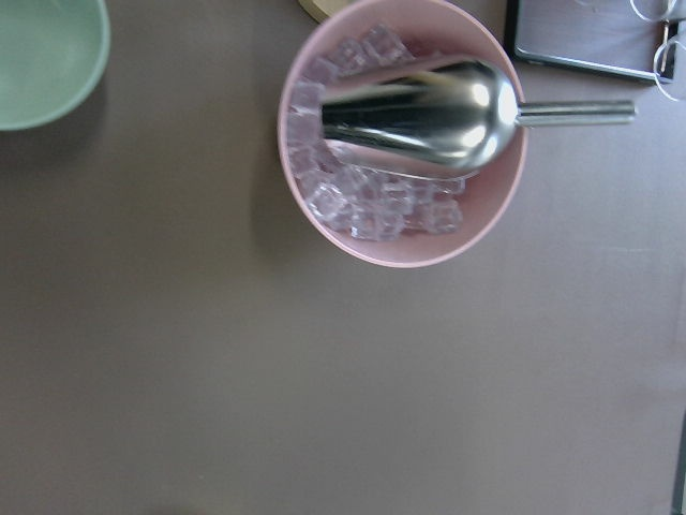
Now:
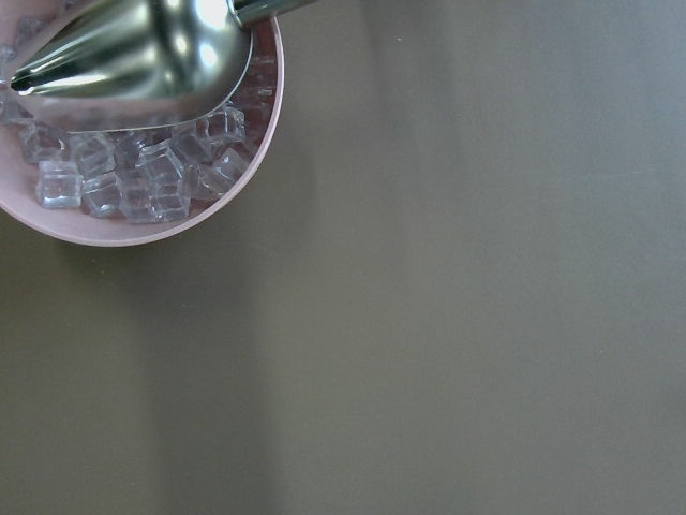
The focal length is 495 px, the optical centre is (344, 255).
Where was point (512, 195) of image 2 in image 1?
[538, 230]
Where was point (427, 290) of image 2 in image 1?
[471, 288]
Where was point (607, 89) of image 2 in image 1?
[608, 168]
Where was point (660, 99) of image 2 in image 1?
[634, 182]
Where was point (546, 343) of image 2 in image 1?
[534, 336]
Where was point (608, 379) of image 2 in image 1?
[563, 363]
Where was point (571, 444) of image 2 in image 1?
[533, 405]
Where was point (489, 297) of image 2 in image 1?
[508, 299]
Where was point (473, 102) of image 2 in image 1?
[530, 156]
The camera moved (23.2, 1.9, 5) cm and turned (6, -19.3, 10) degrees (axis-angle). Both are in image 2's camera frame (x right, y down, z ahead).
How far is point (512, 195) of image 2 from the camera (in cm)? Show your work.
In image 1: (538, 230)
Lens distortion: small
With the camera's turn undone = (538, 230) rotated by (-6, 19.3, -10) degrees = (763, 225)
Shift in x = 763 - 512 = 251 px
Pixels from centre = 763 - 344 = 419 px
Depth = (focal length * move right - pixels from centre * move ahead) / shift = (495 * 23.2 - 419 * 5) / 251 = (11484 - 2095) / 251 = 9389 / 251 = 37.4 cm
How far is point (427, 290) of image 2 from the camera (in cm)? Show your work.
In image 1: (471, 288)
Lens distortion: small
With the camera's turn undone = (471, 288) rotated by (-6, 19.3, -10) degrees = (686, 308)
Shift in x = 686 - 427 = 259 px
Pixels from centre = 686 - 344 = 342 px
Depth = (focal length * move right - pixels from centre * move ahead) / shift = (495 * 23.2 - 342 * 5) / 259 = (11484 - 1710) / 259 = 9774 / 259 = 37.7 cm
